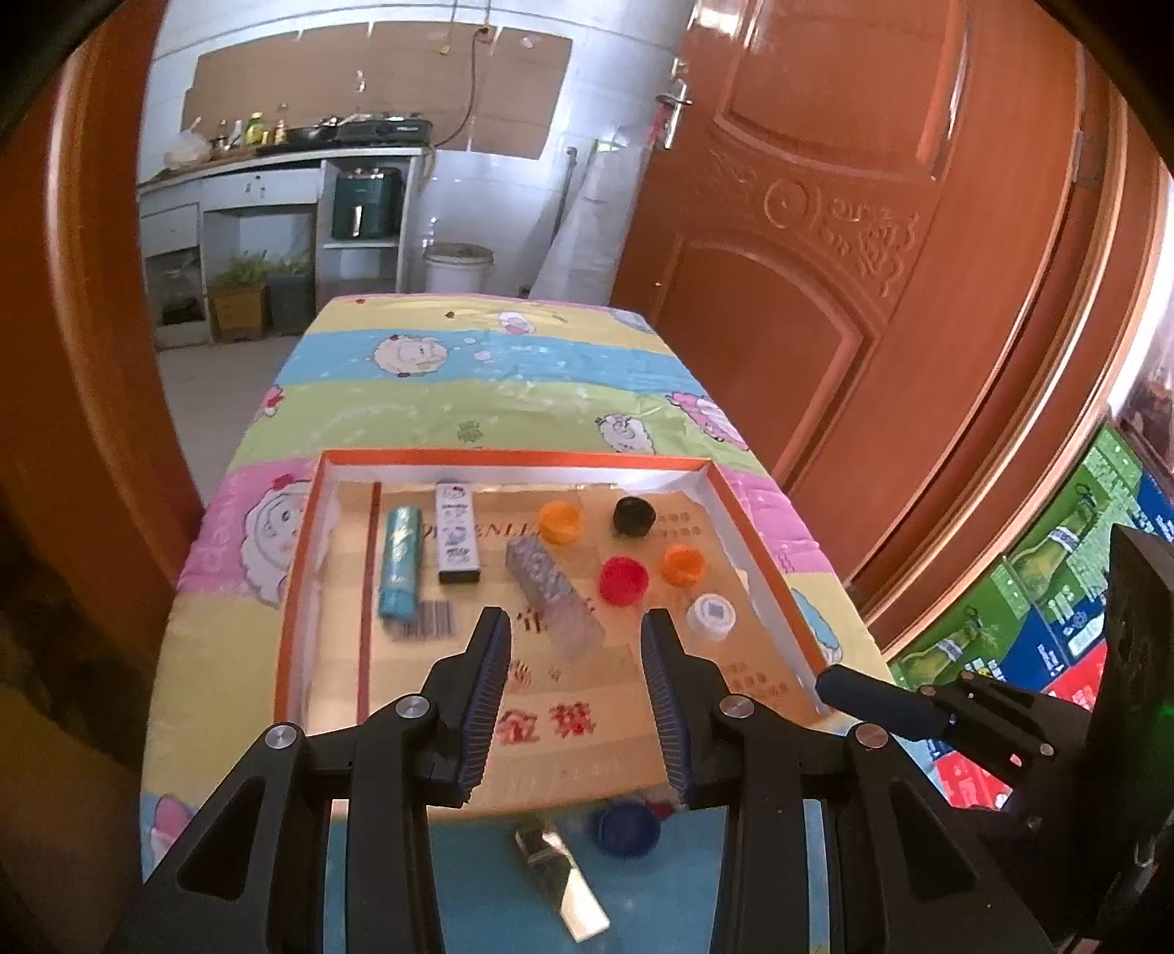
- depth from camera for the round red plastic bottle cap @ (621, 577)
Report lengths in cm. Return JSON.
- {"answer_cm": 28.0}
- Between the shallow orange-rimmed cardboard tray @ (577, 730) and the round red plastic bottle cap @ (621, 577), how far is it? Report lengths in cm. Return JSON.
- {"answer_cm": 10.4}
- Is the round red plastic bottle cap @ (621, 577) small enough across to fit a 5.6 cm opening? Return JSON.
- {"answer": true}
